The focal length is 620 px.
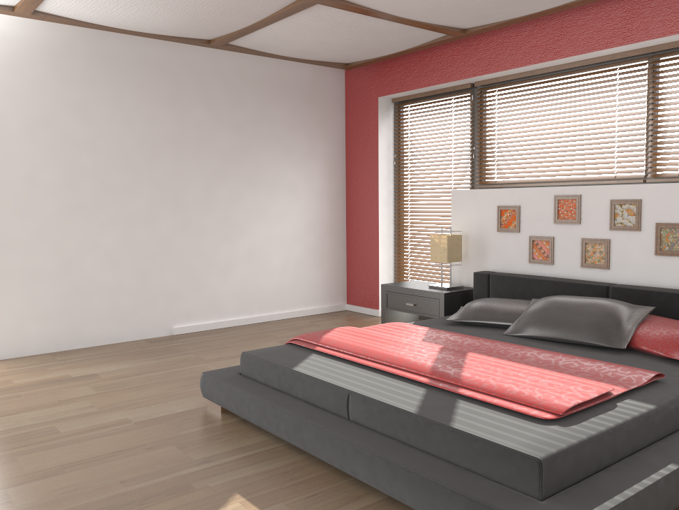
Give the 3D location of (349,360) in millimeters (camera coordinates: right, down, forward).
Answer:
(49, 530, 3111)

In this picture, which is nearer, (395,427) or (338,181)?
(395,427)

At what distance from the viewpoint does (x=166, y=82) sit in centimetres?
508

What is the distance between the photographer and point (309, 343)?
3.41 m

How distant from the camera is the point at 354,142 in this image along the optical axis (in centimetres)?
618

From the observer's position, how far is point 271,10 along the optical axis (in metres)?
4.06

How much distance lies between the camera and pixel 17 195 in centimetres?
444

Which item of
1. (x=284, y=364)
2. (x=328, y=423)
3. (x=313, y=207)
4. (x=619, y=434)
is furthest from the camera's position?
(x=313, y=207)

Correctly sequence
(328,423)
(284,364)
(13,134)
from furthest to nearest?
(13,134), (284,364), (328,423)

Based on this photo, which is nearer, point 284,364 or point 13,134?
point 284,364

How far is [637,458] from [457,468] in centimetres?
65

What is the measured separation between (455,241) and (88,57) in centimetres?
314

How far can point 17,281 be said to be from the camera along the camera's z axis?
4478mm

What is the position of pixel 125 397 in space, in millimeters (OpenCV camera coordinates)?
(-1222, 817, 3539)

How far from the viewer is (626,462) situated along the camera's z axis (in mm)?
2172

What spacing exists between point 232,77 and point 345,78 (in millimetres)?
1295

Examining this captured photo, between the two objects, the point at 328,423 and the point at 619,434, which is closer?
the point at 619,434

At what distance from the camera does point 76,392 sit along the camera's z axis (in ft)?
12.0

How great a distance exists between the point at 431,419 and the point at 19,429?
2092 millimetres

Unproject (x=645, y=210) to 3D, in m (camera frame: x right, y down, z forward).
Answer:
(1.91, -0.28, 3.88)

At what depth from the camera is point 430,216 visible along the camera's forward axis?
18.6ft

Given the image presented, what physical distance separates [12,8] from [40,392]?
2.47 meters

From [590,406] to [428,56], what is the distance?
375 cm
